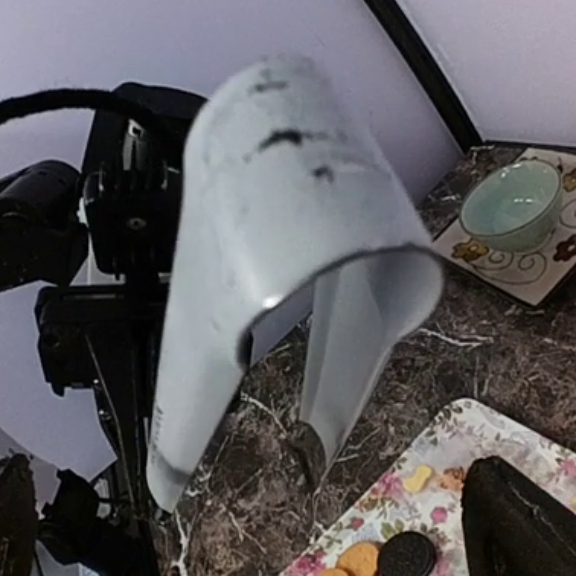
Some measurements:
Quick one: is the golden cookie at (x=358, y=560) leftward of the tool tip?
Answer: no
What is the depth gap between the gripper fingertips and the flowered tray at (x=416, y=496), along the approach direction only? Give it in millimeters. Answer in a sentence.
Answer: Measured along the approach axis, the fingertips are short of the flowered tray at (x=416, y=496) by 186 millimeters.
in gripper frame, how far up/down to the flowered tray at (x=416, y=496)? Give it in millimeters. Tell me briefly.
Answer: Move 275 millimeters down.
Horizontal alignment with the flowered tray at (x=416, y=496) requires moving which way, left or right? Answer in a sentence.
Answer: To line up with the flowered tray at (x=416, y=496), the gripper must shift right.
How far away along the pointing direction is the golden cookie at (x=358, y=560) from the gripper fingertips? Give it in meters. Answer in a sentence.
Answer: The along-axis distance from the fingertips to the golden cookie at (x=358, y=560) works out to 0.147 meters.
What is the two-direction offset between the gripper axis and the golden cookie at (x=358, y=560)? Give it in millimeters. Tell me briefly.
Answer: You'd move 89 millimeters right and 308 millimeters down.
